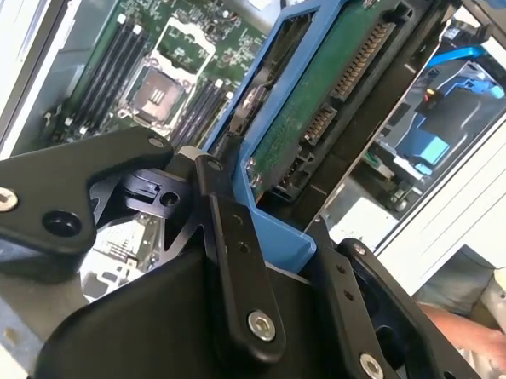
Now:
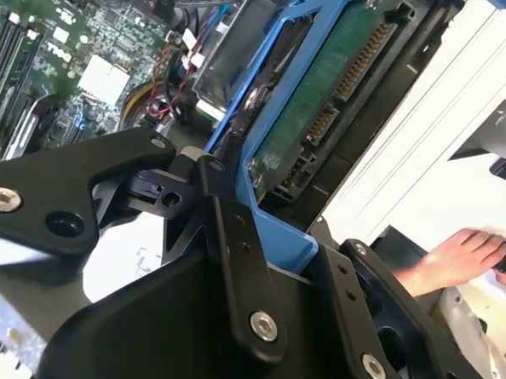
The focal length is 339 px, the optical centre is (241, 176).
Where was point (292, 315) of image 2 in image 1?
on the gripper
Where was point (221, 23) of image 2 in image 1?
hidden
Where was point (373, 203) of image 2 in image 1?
[459, 220]
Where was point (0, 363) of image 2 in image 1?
hidden
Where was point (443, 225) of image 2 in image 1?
[504, 237]
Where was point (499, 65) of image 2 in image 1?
out of view
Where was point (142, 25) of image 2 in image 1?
hidden
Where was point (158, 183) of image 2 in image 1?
moved
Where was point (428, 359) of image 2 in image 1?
on the gripper
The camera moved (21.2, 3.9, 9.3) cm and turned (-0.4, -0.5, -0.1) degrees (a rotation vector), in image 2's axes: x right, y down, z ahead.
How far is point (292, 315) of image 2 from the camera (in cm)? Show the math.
Same point in image 1: it moves with the camera, so can't triangulate
Depth by eye ≈ 8.6 cm
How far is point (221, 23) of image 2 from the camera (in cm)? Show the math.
Same point in image 1: hidden, so can't triangulate
Depth by eye ≈ 31.4 cm
